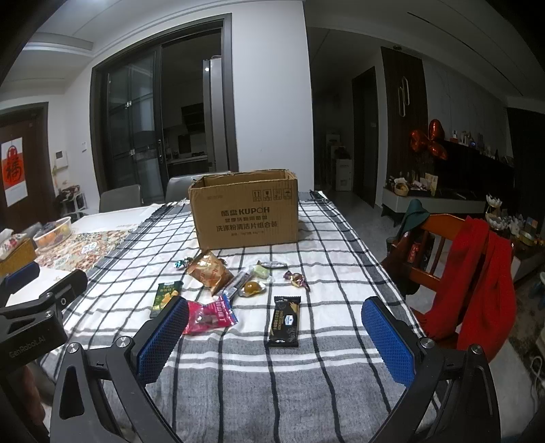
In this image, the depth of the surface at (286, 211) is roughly 45.0cm.
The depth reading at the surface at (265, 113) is 140.2cm.
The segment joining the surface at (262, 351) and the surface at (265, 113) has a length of 158.3cm.
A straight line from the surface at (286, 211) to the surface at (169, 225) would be 43.2cm long.
